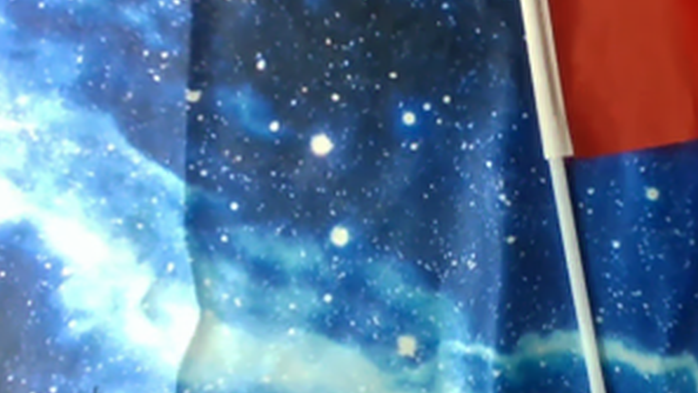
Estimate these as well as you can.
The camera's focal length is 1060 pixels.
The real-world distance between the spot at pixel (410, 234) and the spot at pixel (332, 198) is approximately 0.035 meters.
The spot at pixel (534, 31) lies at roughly 0.415 meters from the camera.
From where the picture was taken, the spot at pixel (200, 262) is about 0.448 meters away.
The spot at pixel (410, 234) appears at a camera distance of 0.428 meters.
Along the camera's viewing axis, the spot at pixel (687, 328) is 0.402 meters out.
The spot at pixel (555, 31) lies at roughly 0.414 meters from the camera.
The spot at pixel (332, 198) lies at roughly 0.436 meters from the camera.
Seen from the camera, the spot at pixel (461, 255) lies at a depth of 0.423 meters.
